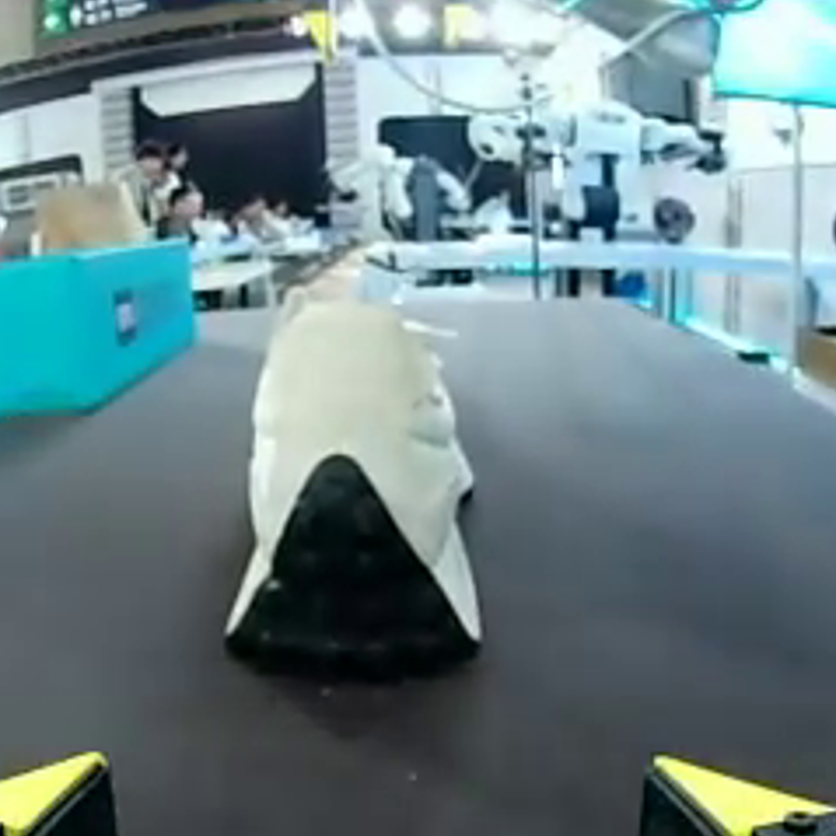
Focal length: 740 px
Sliding the teal box near 50,334 over to the white shoe would move it in the image in this vertical direction: down.
If the robot picked up the teal box near 50,334, it would carry it to the white shoe by moving it to the right in the frame.
the depth move for the teal box near 50,334 to reach the white shoe, relative to the camera, is closer
